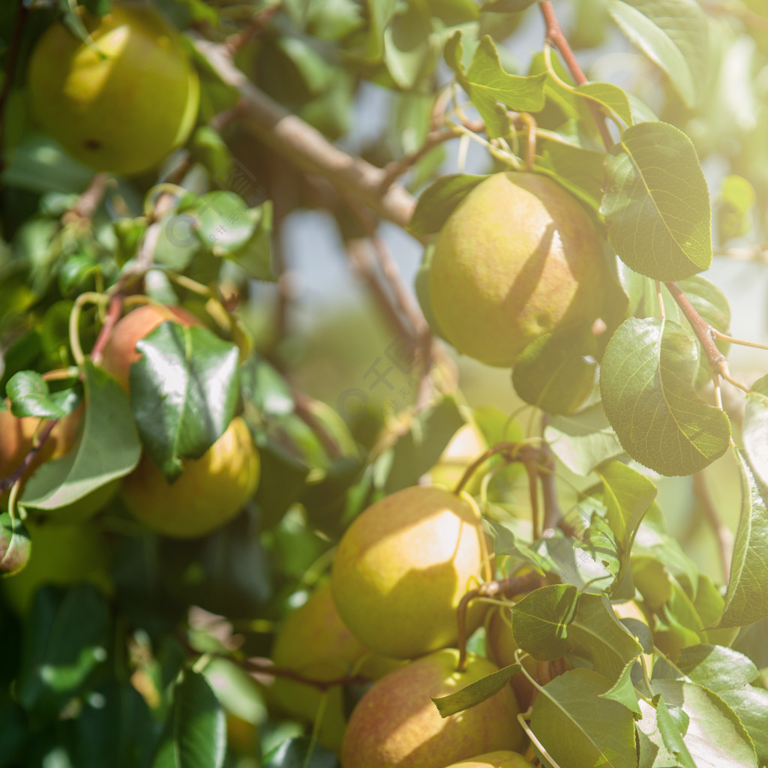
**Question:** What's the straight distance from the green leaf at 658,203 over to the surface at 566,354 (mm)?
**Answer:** That's roughly 63 mm.

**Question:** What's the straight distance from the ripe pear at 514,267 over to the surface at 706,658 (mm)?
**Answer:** That's roughly 154 mm.

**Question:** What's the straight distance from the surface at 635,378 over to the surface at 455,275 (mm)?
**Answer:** That's roughly 80 mm.

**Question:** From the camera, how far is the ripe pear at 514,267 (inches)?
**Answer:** Somewhere near 15.1 in.

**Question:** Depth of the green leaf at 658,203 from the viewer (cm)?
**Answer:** Roughly 36.5 cm from the viewpoint.

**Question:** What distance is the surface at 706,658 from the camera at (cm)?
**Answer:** About 37.0 cm.

